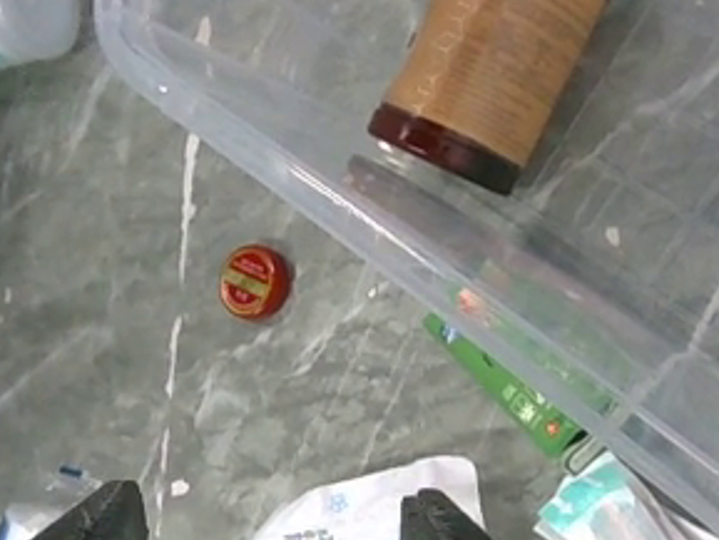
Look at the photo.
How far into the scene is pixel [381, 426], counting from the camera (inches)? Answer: 12.2 inches.
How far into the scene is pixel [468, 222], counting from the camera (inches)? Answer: 11.9 inches.
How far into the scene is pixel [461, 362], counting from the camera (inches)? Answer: 10.9 inches.
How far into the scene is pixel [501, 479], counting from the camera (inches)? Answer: 11.3 inches.
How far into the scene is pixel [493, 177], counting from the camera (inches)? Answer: 10.6 inches.
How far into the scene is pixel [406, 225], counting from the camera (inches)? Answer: 7.1 inches.
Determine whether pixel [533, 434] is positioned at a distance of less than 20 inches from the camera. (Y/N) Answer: Y.
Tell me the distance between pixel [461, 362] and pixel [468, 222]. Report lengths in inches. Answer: 1.9 inches.
